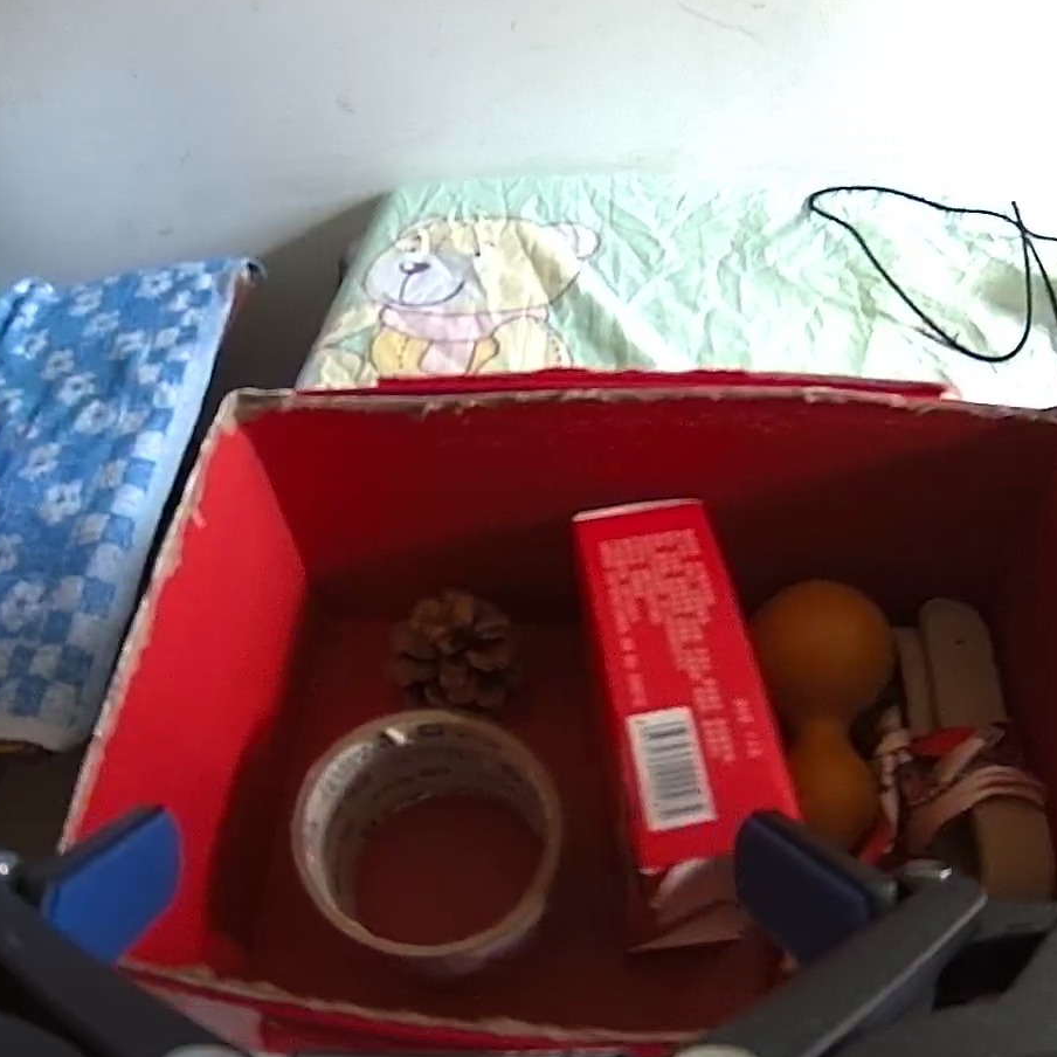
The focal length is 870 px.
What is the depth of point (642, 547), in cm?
28.5
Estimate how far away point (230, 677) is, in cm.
30.0
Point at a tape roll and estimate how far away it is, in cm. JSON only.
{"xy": [393, 764], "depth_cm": 30.4}
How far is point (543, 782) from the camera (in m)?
0.27
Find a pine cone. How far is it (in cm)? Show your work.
Location: (451, 653)
Edge pixels: (392, 650), (516, 650)
Apparent size = 516 − 392 = 124 px
Actual size ≈ 4.8 cm
Distance = focal length × actual size ÷ apparent size = 870 × 4.8 ÷ 124 = 33.7 cm
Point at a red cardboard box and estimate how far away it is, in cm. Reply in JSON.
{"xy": [322, 510], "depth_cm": 33.1}
